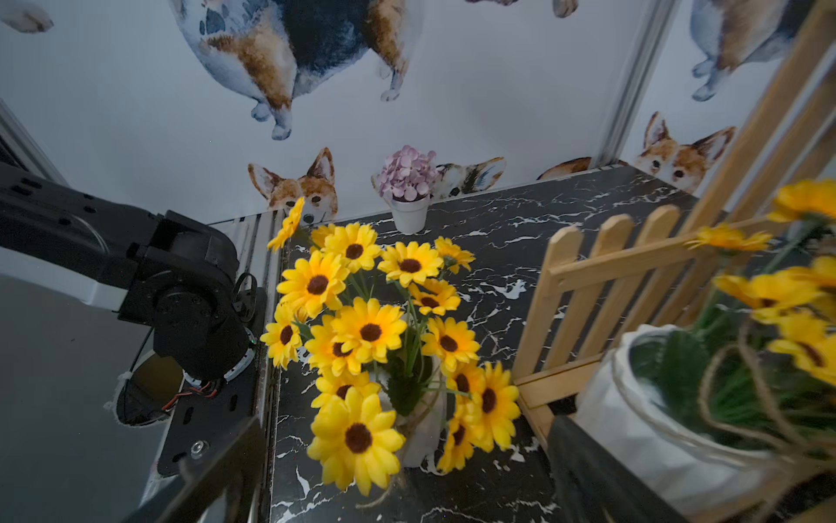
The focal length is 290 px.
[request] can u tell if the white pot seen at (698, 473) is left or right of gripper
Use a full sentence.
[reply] The white pot seen at (698, 473) lies to the gripper's right.
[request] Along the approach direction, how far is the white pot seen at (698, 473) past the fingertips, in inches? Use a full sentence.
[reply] The gripper's remaining advance to be level with the white pot seen at (698, 473) is 1.3 inches.
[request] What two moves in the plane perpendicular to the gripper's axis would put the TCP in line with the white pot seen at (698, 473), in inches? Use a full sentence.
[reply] In the gripper frame, pointing the fingers straight at the white pot seen at (698, 473) calls for a shift of 6.2 inches to the right and 3.0 inches down.
